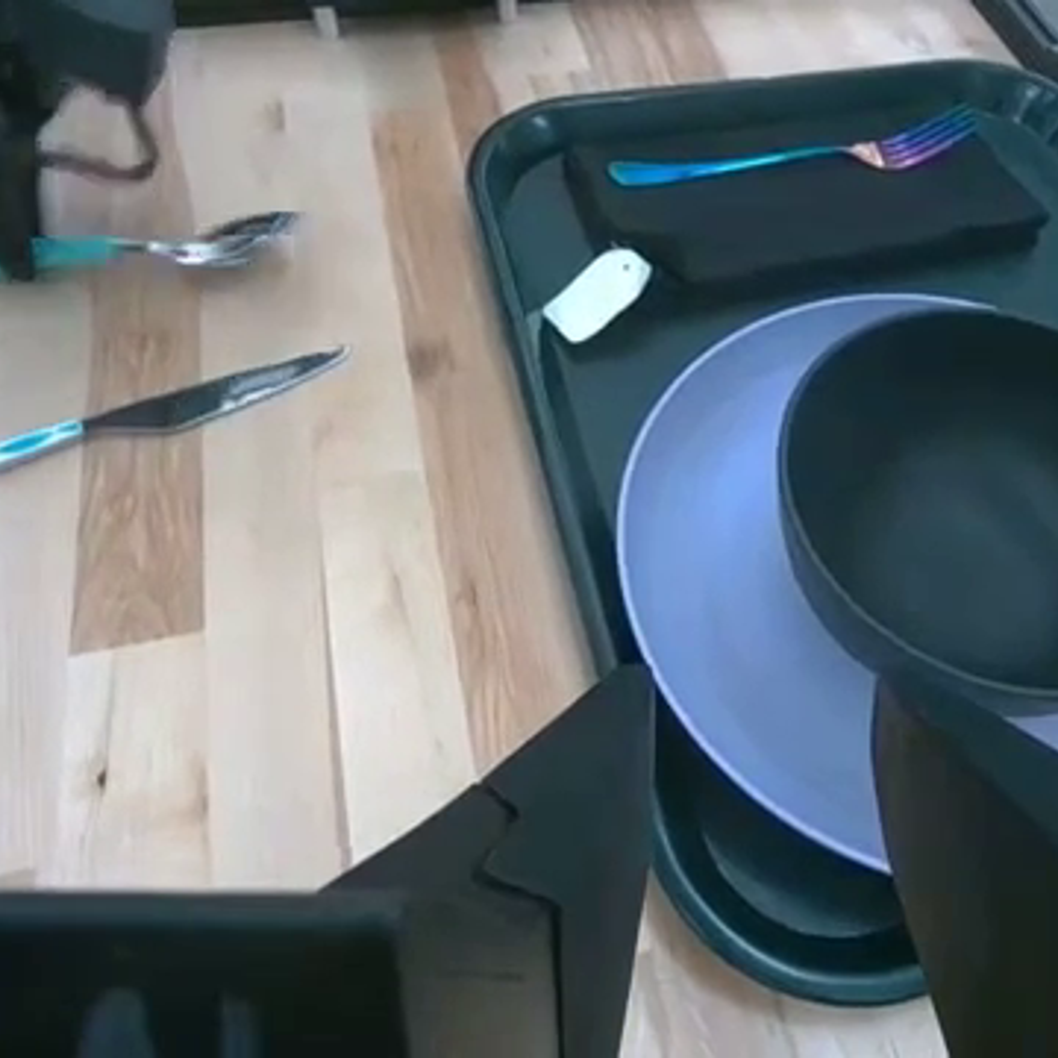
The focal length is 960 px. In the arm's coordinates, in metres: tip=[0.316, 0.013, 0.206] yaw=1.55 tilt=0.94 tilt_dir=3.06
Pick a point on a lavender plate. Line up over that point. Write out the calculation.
Lavender plate: pixel (765, 686)
Going straight down, the gripper lands at: (642, 987)
Offset right in the image ≈ 0.042 m
Offset up in the image ≈ 0.101 m
Image right, in the arm's axes = (cos(yaw), sin(yaw)) = (cos(1.55), sin(1.55)) = (0.021, 1.000)
Image up, in the arm's axes = (-sin(yaw), cos(yaw)) = (-1.000, 0.021)
Move = offset right × image right + offset up × image up = 0.042 × (0.021, 1.000) + 0.101 × (-1.000, 0.021) = (-0.100, 0.044) m
Goal = tip + move = (0.316, 0.013) + (-0.100, 0.044) = (0.216, 0.057) m
Length of the move = √((-0.100)² + 0.044²) = 0.109 m
Already lined up (within 0.02 m)? 0.109 ≥ 0.02, so no
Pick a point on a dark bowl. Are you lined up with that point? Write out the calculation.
Dark bowl: pixel (1006, 501)
Going straight down, the gripper lands at: (642, 987)
Offset right in the image ≈ 0.133 m
Offset up in the image ≈ 0.167 m
Image right, in the arm's axes = (cos(yaw), sin(yaw)) = (cos(1.55), sin(1.55)) = (0.021, 1.000)
Image up, in the arm's axes = (-sin(yaw), cos(yaw)) = (-1.000, 0.021)
Move = offset right × image right + offset up × image up = 0.133 × (0.021, 1.000) + 0.167 × (-1.000, 0.021) = (-0.164, 0.137) m
Goal = tip + move = (0.316, 0.013) + (-0.164, 0.137) = (0.152, 0.150) m
Length of the move = √((-0.164)² + 0.137²) = 0.214 m
Lined up (within 0.02 m)? 0.214 ≥ 0.02, so no
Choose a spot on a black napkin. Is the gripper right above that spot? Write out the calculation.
Black napkin: pixel (797, 218)
Going straight down, the gripper lands at: (642, 987)
Offset right in the image ≈ 0.071 m
Offset up in the image ≈ 0.361 m
Image right, in the arm's axes = (cos(yaw), sin(yaw)) = (cos(1.55), sin(1.55)) = (0.021, 1.000)
Image up, in the arm's axes = (-sin(yaw), cos(yaw)) = (-1.000, 0.021)
Move = offset right × image right + offset up × image up = 0.071 × (0.021, 1.000) + 0.361 × (-1.000, 0.021) = (-0.360, 0.079) m
Goal = tip + move = (0.316, 0.013) + (-0.360, 0.079) = (-0.044, 0.092) m
Length of the move = √((-0.360)² + 0.079²) = 0.369 m
Lined up (within 0.02 m)? 0.369 ≥ 0.02, so no
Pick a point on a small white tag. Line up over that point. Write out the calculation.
Small white tag: pixel (583, 310)
Going straight down, the gripper lands at: (642, 987)
Offset right in the image ≈ -0.035 m
Offset up in the image ≈ 0.281 m
Image right, in the arm's axes = (cos(yaw), sin(yaw)) = (cos(1.55), sin(1.55)) = (0.021, 1.000)
Image up, in the arm's axes = (-sin(yaw), cos(yaw)) = (-1.000, 0.021)
Move = offset right × image right + offset up × image up = -0.035 × (0.021, 1.000) + 0.281 × (-1.000, 0.021) = (-0.282, -0.029) m
Goal = tip + move = (0.316, 0.013) + (-0.282, -0.029) = (0.034, -0.016) m
Length of the move = √((-0.282)² + (-0.029)²) = 0.283 m
Already lined up (within 0.02 m)? 0.283 ≥ 0.02, so no
